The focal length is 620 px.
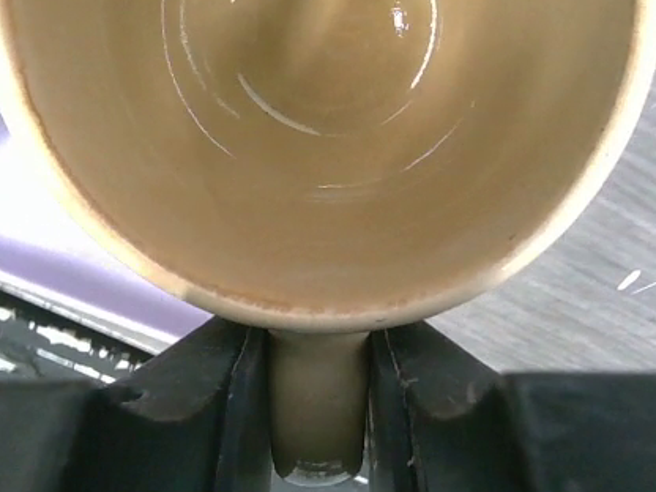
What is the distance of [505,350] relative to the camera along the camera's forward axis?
219mm

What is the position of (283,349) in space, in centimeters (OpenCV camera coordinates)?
(-0.8, 1.7, 10.7)

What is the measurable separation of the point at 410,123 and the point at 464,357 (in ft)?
0.19

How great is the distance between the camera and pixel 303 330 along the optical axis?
8.8cm

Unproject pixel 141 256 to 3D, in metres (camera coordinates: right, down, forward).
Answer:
(-0.025, 0.001, 0.083)

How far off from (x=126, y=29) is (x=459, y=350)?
0.258 feet

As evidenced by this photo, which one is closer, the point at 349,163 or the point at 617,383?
the point at 617,383

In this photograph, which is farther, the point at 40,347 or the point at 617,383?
the point at 40,347

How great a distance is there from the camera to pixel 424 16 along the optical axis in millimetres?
132

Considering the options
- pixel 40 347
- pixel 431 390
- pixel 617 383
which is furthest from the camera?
pixel 40 347

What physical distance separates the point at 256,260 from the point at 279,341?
15mm

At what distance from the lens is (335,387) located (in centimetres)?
10.7

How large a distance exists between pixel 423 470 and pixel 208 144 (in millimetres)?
83

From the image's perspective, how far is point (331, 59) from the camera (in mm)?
139

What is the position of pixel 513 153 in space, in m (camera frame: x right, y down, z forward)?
(0.031, -0.015, 0.102)

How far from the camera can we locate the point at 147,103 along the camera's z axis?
11.2cm

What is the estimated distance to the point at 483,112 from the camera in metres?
0.11

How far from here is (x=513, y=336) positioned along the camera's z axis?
0.22 meters

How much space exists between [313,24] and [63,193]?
7.7 centimetres

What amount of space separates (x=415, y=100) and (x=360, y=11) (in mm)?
23

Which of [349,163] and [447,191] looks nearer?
[447,191]

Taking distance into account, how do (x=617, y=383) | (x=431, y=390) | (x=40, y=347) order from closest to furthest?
1. (x=617, y=383)
2. (x=431, y=390)
3. (x=40, y=347)

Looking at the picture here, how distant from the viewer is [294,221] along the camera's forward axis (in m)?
0.12
